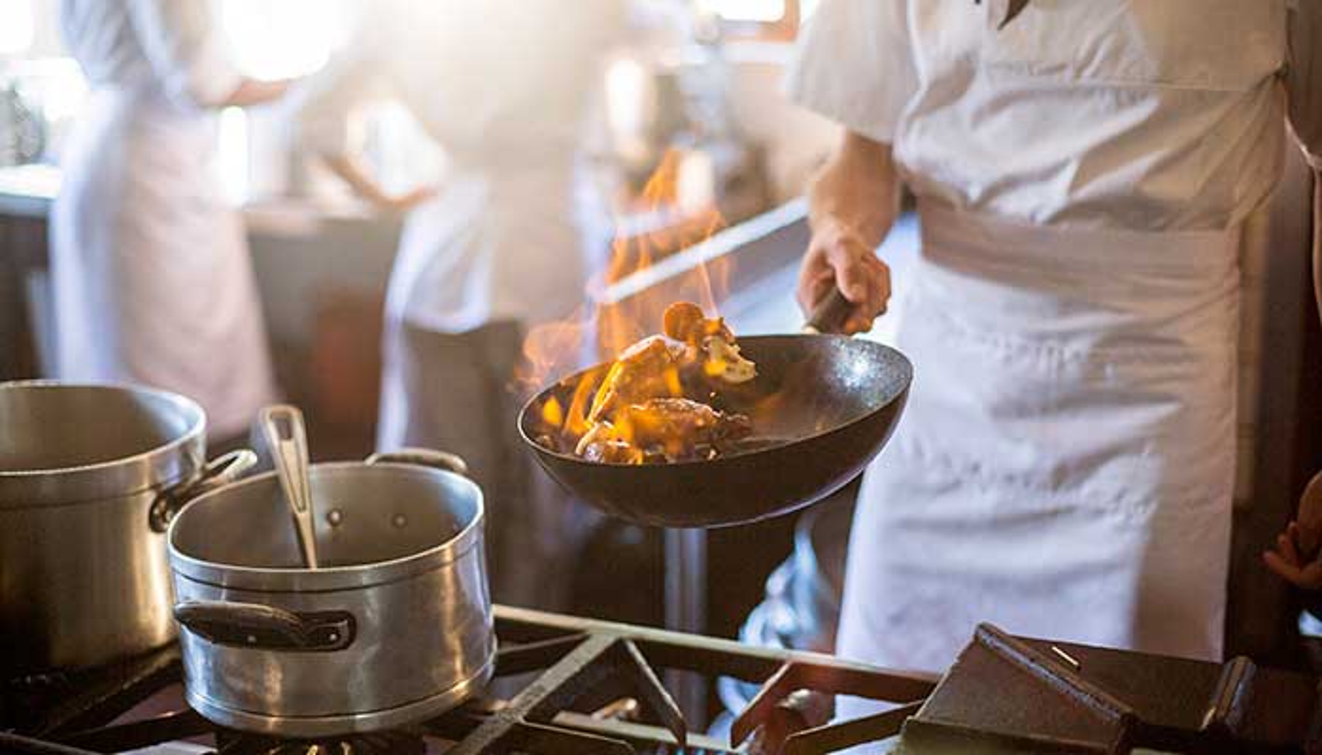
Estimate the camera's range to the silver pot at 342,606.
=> Roughly 5 feet.
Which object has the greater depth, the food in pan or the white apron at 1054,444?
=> The white apron.
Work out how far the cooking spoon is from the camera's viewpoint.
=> Roughly 6 feet.
